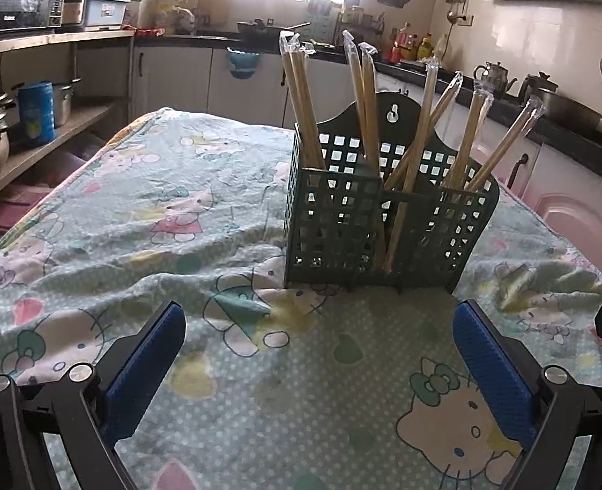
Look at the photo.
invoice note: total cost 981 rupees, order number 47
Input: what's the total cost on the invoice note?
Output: 981 rupees
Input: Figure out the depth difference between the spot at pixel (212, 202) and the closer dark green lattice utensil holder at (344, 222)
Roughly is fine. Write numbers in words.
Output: Five inches.
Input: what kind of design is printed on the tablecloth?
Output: it has cartoon white cats with bows, plus hearts and little dots.
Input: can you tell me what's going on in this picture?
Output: a gripper faces a dark green basket of plastic-wrapped wooden sticks on a cloth-covered table in a kitchen.
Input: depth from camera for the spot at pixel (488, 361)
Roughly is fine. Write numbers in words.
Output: Three inches.
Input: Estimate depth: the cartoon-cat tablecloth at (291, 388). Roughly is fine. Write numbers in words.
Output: Eight inches.
